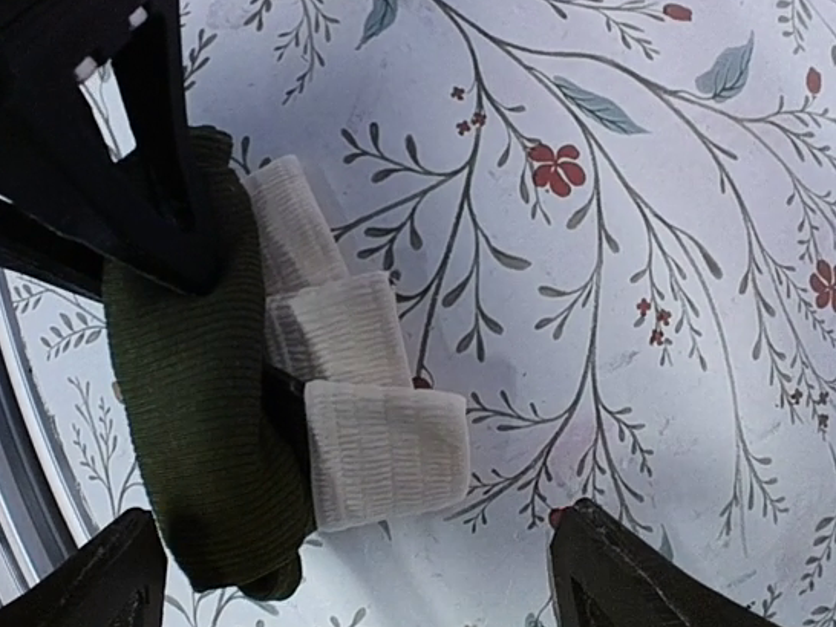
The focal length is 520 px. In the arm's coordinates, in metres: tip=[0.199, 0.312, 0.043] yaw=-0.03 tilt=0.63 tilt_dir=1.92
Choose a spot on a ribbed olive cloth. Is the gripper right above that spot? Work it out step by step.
Ribbed olive cloth: at (228, 488)
Where the gripper would land: (379, 507)
Error right in the picture ≈ -0.027 m
Error up in the picture ≈ 0.008 m
Picture right, in the arm's axes = (cos(yaw), sin(yaw)) = (cos(-0.03), sin(-0.03)) = (1.000, -0.030)
Picture up, in the arm's axes = (-sin(yaw), cos(yaw)) = (0.030, 1.000)
Move = error right * picture right + error up * picture up = -0.027 * (1.000, -0.030) + 0.008 * (0.030, 1.000) = (-0.027, 0.009) m
Target = tip + move = (0.199, 0.312) + (-0.027, 0.009) = (0.172, 0.321) m
Distance to move = sqrt((-0.027)^2 + 0.009^2) = 0.028 m
Lined up (within 0.02 m)? 0.028 >= 0.02, so no
